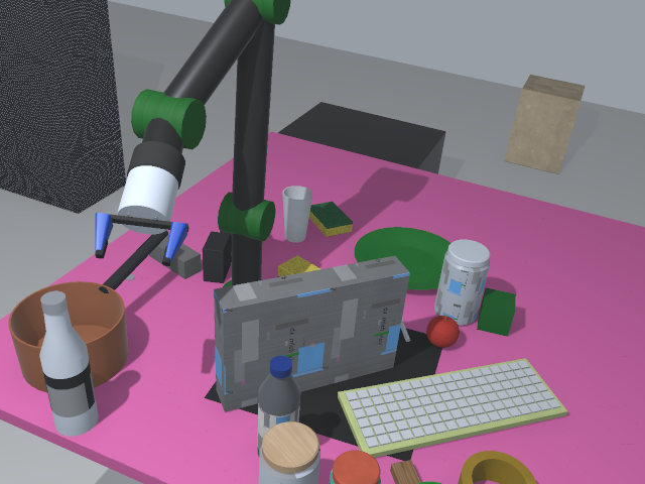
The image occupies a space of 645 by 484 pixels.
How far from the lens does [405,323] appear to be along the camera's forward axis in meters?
1.22

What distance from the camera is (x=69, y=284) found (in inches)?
43.34

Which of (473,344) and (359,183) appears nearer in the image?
(473,344)

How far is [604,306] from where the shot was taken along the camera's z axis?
4.293 feet

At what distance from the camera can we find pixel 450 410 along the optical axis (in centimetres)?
101.1

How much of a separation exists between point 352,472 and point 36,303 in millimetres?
620

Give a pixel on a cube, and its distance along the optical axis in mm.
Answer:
[496, 312], 1184 mm

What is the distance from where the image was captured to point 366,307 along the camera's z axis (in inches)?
39.49

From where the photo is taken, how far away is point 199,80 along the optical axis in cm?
90.8

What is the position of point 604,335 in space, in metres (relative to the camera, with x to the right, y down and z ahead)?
(0.553, 0.183, 1.227)

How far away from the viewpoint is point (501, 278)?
4.485 feet

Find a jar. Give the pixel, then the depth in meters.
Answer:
(289, 455), 0.802 meters

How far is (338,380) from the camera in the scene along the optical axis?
1070 millimetres

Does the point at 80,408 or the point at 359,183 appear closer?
the point at 80,408

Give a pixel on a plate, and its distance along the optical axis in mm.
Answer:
[409,250], 1429 mm

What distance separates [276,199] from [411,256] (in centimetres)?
38.8

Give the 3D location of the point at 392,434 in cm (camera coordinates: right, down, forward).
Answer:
(10.7, 29.2, 96.5)

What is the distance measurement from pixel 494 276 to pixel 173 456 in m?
0.77

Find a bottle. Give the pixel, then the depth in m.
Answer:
(67, 370), 0.883 m

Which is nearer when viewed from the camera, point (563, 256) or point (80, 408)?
point (80, 408)

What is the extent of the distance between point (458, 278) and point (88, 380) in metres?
0.64
